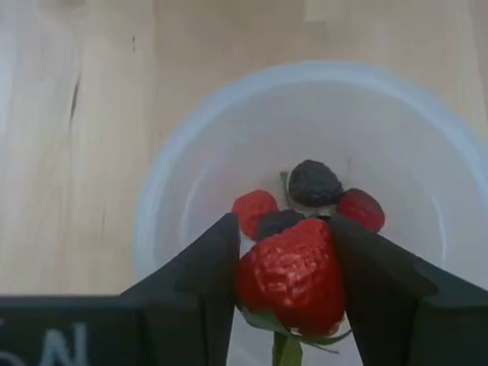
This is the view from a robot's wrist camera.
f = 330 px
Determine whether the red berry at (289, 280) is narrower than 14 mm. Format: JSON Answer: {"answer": false}
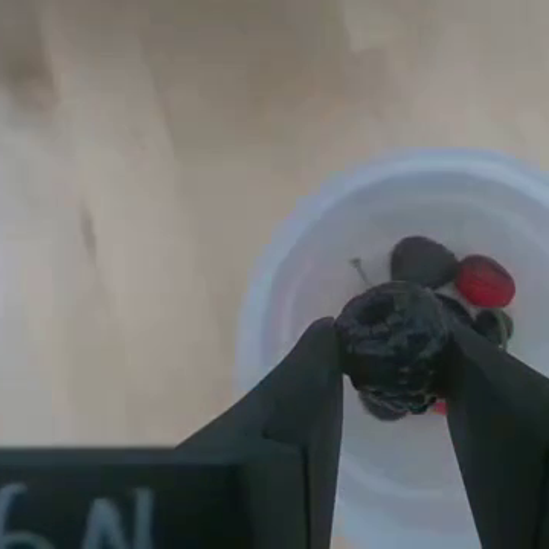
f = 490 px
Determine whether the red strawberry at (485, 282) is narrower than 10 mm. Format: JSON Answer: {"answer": false}
